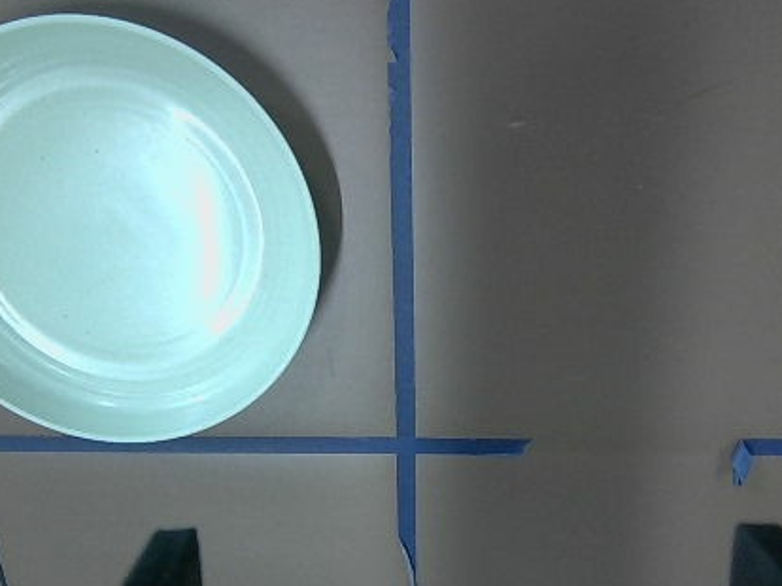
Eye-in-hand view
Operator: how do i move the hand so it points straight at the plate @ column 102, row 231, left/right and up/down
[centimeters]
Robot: left by 15.5 centimeters, up by 3.2 centimeters
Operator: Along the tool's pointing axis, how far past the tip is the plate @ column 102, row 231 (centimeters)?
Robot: 25.8 centimeters
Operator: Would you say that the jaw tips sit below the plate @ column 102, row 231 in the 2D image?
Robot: yes
